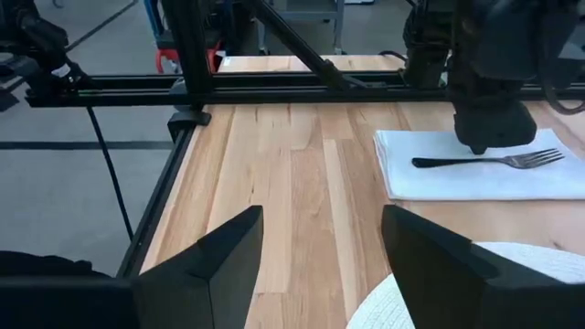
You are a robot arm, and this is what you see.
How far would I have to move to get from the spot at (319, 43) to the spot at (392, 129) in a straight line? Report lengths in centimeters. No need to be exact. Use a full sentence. The distance separating the spot at (319, 43) and the spot at (392, 129) is roughly 238 centimeters.
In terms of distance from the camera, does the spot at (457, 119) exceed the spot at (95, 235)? no
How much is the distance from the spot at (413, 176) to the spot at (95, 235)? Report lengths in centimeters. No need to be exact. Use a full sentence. Measured in 3D, the distance from the spot at (413, 176) to the spot at (95, 235) is 137 centimeters.
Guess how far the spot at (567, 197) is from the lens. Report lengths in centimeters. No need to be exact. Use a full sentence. The distance from the camera to the spot at (567, 197) is 33 centimeters.
